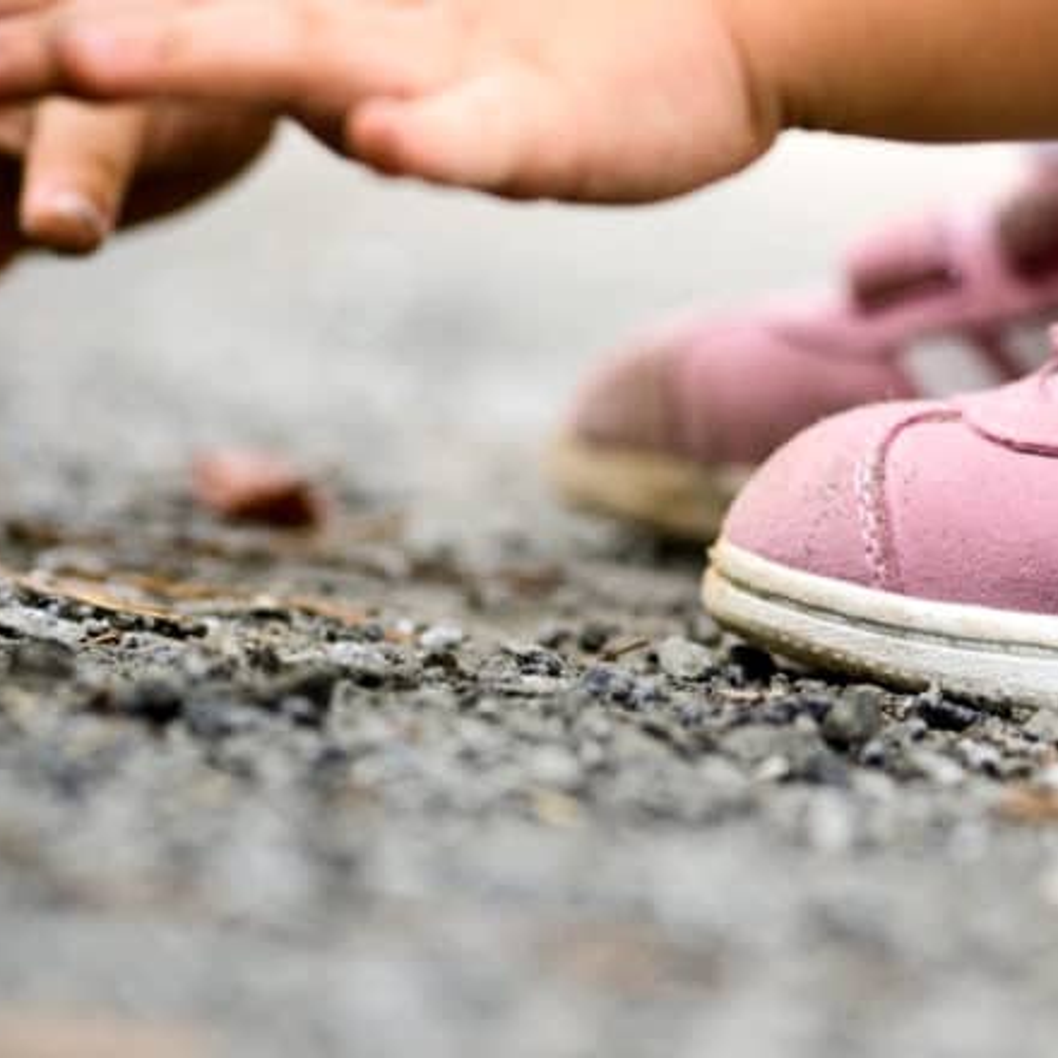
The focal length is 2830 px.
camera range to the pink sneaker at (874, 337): 452 mm
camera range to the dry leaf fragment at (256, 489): 469 mm
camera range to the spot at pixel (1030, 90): 320 mm
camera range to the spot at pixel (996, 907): 274 mm
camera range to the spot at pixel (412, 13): 313 mm
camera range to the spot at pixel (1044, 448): 351 mm
